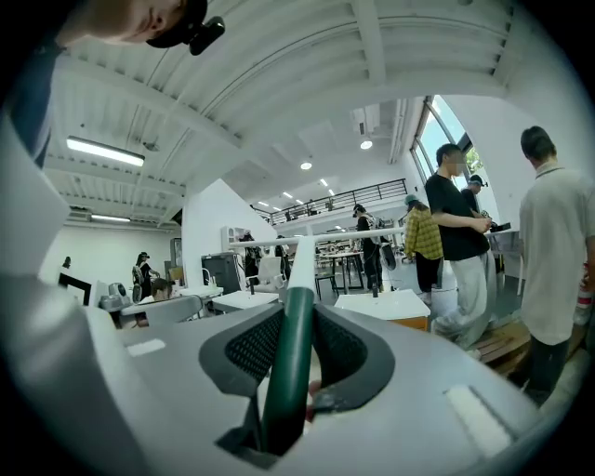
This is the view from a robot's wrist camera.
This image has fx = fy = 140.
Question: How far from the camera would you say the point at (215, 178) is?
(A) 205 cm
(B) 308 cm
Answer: A

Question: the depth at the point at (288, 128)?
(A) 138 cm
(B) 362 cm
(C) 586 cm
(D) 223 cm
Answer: A

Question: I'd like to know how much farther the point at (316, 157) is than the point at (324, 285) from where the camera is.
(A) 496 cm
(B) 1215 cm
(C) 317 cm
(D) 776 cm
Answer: C

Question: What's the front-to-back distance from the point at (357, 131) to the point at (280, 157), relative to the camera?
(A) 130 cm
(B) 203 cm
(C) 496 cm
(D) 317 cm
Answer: B

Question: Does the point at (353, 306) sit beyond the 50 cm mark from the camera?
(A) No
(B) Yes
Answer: B

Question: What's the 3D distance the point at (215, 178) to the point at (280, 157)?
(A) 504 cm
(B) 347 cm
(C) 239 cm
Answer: A

